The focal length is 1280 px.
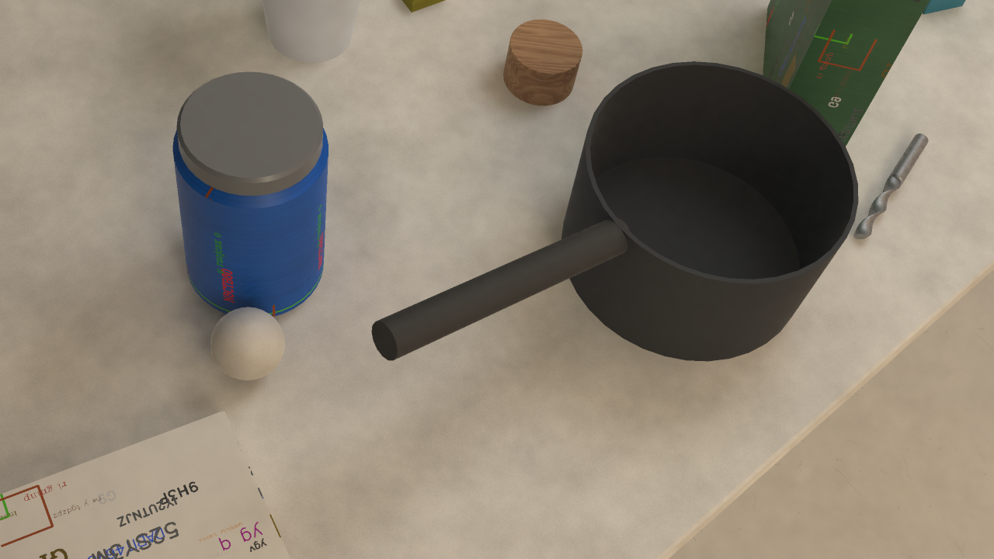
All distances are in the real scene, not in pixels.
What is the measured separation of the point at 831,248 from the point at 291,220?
32.8cm

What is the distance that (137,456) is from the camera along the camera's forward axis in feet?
2.31

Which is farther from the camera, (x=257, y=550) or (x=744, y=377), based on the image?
(x=744, y=377)

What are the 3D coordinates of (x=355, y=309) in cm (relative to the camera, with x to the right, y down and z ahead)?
(-8.8, 1.9, 79.7)

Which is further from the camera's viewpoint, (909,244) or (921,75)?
(921,75)

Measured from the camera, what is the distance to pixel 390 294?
80.7cm

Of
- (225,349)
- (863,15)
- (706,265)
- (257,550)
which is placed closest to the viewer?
(257,550)

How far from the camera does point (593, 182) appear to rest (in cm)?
75.7

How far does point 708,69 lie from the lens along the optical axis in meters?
0.82

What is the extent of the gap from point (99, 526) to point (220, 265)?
0.519ft

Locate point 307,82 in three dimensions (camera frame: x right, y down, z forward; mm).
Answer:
(-132, -137, 893)

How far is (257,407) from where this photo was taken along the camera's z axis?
0.75 meters

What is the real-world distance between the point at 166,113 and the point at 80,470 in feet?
0.89

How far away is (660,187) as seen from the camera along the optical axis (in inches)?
34.61

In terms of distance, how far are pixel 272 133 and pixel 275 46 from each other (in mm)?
235

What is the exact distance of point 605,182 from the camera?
87.5 centimetres

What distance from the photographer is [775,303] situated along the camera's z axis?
0.76 meters

